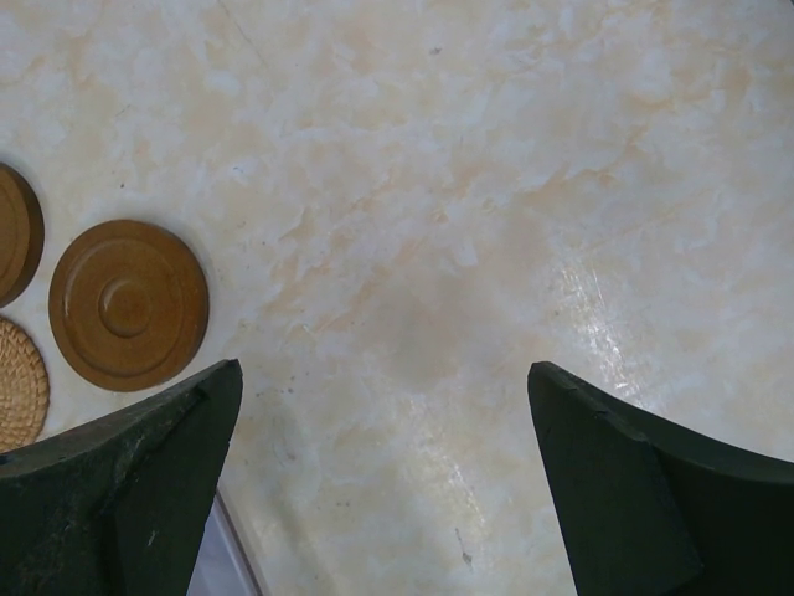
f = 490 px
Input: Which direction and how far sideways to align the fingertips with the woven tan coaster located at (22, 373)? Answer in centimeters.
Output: 25.0 left
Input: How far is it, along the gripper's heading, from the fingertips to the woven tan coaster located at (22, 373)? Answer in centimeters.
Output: 9.3
